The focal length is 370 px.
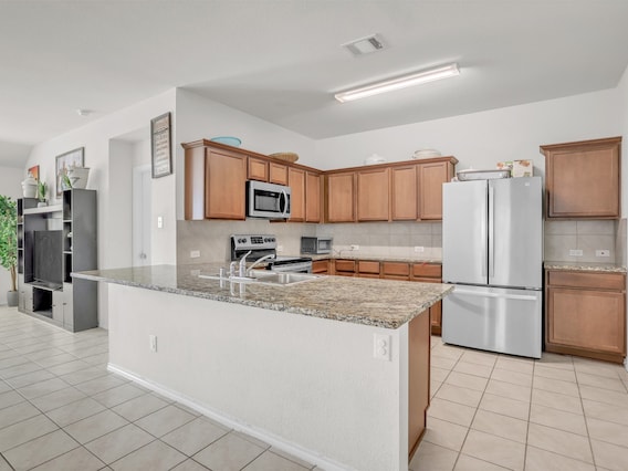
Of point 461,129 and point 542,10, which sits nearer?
point 542,10

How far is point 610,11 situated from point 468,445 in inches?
119

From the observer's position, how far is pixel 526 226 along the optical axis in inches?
145

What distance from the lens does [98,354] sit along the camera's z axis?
364 cm

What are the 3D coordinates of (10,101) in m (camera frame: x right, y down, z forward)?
(-3.47, -1.53, 4.04)

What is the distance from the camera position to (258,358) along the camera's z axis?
2.17 meters

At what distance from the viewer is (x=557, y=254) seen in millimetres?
4227

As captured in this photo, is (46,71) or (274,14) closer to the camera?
(274,14)

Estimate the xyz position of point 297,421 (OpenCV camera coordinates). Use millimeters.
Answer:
(-91, 1030, 2021)

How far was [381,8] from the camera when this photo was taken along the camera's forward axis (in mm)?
2497

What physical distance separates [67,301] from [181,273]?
8.45ft

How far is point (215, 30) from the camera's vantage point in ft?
8.94

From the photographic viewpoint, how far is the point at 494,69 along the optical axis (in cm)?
348

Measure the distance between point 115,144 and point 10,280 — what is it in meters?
3.86

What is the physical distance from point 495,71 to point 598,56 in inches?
31.2

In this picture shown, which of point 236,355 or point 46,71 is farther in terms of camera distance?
point 46,71

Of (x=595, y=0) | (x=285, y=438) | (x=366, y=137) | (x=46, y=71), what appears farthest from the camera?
(x=366, y=137)

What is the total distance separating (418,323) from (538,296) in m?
2.24

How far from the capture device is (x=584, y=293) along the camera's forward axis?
3.63 metres

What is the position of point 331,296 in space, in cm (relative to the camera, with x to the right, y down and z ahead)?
(9, 33, 198)

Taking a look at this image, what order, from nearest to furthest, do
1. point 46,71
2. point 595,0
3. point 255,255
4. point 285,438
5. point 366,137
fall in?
1. point 285,438
2. point 595,0
3. point 46,71
4. point 255,255
5. point 366,137

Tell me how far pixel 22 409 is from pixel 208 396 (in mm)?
1337

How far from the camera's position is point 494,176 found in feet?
13.1
